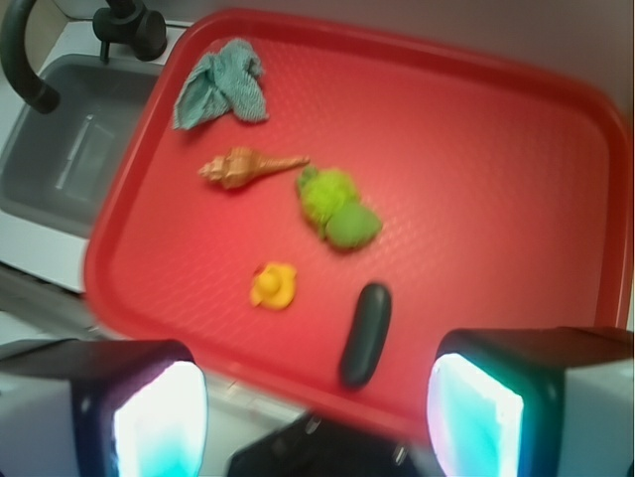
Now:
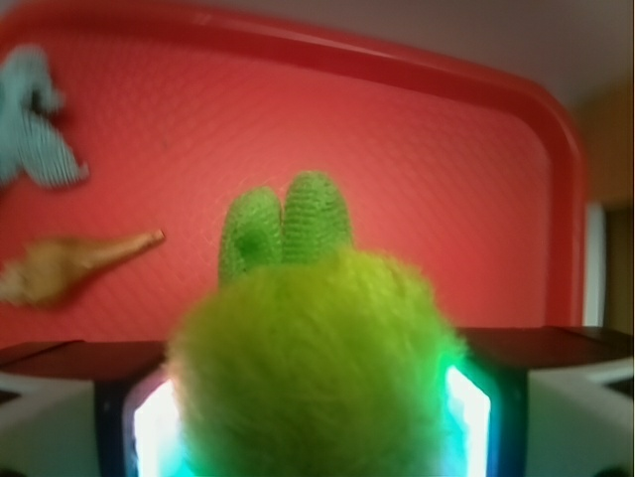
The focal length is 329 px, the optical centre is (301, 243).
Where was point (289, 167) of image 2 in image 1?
[397, 129]
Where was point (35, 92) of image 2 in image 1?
[251, 60]
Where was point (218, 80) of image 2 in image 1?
[357, 72]
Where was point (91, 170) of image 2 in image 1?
[270, 116]
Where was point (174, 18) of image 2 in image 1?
[335, 32]
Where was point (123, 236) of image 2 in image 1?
[283, 157]
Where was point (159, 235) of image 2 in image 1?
[307, 158]
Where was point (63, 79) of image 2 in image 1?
[259, 63]
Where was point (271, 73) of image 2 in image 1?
[392, 70]
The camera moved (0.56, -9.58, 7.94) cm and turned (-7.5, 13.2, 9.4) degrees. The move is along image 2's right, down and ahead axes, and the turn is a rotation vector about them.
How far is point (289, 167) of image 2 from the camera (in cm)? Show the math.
Same point in image 1: (397, 129)
Lens distortion: small
Corrected for the turn = (397, 129) rotated by (7.5, -13.2, -9.4) degrees = (298, 74)
Disparity in y = 74 − 167 = -93 px
Pixels from centre = 74 − 243 = -169 px
Depth = (focal length × move down − pixels from centre × move ahead) ÷ disparity = (329 × (-9.58) − (-169) × 7.94) ÷ (-93) = (-3151.82 − (-1341.86)) ÷ (-93) = -1809.96 ÷ (-93) = 19.5 cm
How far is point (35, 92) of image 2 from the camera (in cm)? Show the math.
Same point in image 1: (251, 60)
Lens distortion: too large to triangulate
Depth by eye ≈ 14.9 cm
